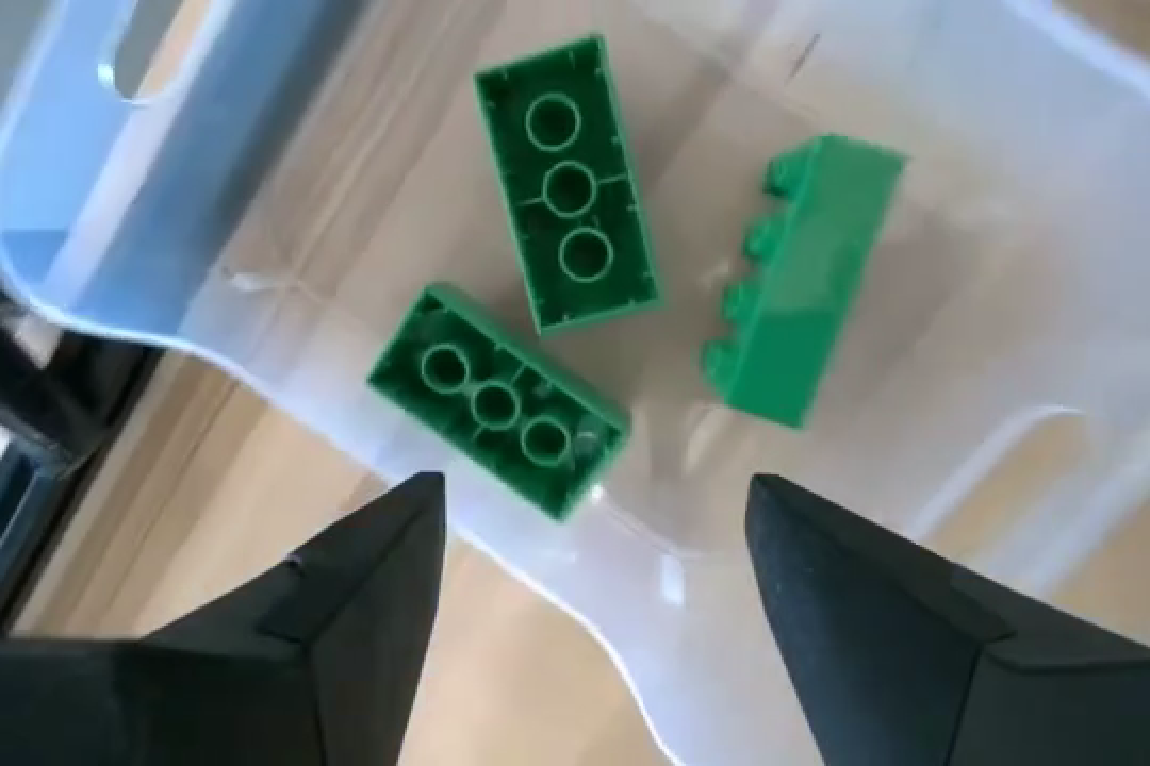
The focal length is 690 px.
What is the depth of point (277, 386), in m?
0.21
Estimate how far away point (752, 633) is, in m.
0.21
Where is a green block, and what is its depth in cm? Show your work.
Position in the image: (548, 98)
Edges: (537, 53), (599, 320)
Apparent size = √((599 - 537)² + (320 - 53)²) = 274 px
Actual size ≈ 6.4 cm
Depth = focal length × actual size / apparent size = 690 × 6.4 / 274 = 16.1 cm
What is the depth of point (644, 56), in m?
0.18
